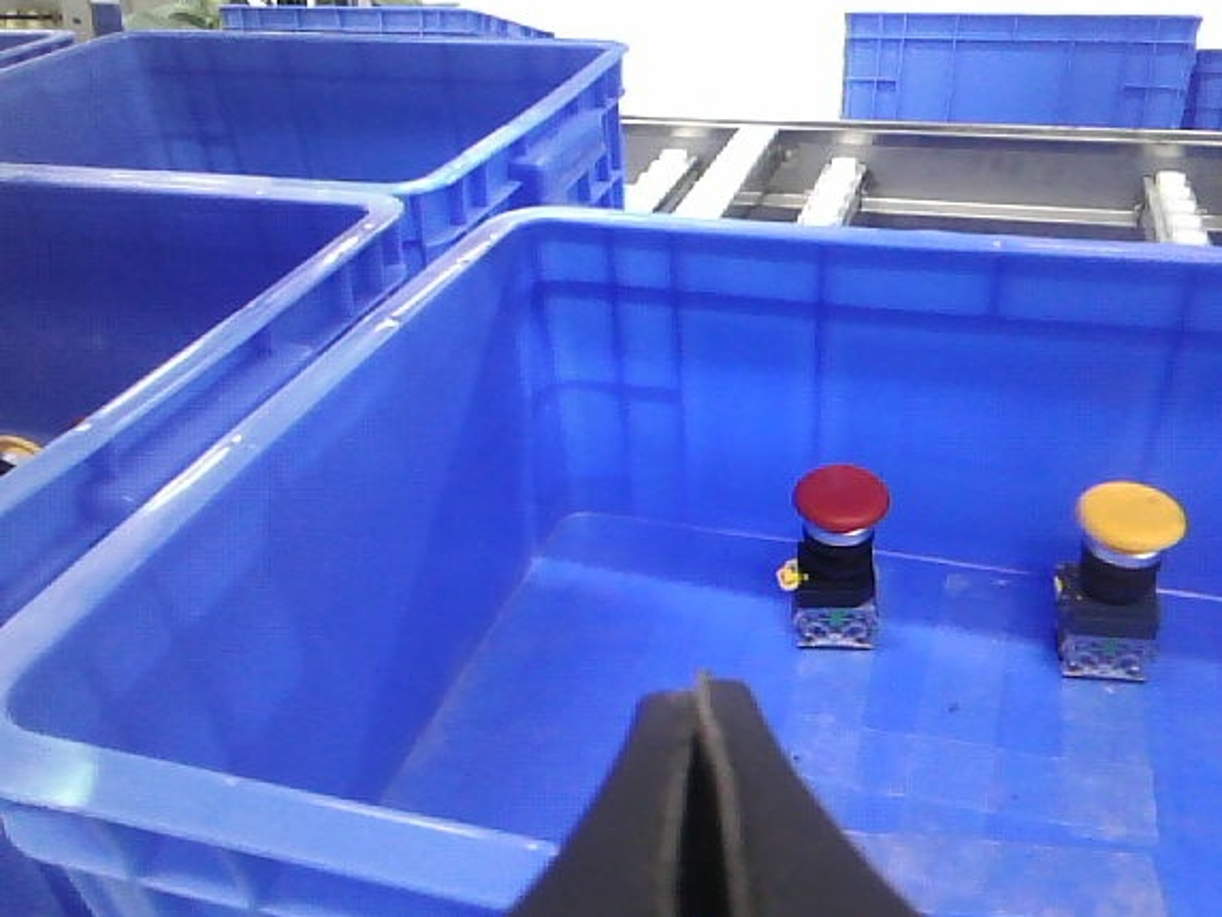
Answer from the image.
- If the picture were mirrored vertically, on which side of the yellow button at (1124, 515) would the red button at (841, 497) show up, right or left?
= left
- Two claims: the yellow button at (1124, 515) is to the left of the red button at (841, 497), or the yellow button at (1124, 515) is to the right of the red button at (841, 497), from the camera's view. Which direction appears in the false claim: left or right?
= left
